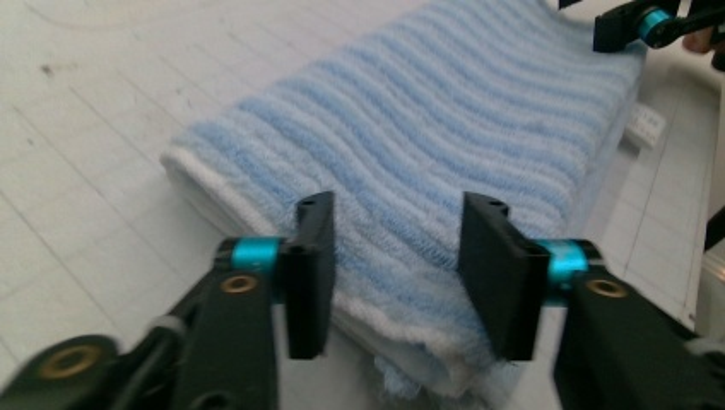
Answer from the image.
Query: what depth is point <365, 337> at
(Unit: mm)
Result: 104 mm.
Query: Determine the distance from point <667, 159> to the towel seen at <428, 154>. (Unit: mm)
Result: 165 mm.
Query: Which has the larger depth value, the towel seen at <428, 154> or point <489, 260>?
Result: The towel seen at <428, 154>.
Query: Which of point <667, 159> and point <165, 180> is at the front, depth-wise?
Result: Point <165, 180>.
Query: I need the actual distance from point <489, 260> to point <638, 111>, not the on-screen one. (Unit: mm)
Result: 206 mm.
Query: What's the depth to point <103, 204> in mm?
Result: 120 mm.
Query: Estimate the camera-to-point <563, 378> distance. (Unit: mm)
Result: 69 mm.
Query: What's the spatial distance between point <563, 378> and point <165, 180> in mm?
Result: 131 mm.
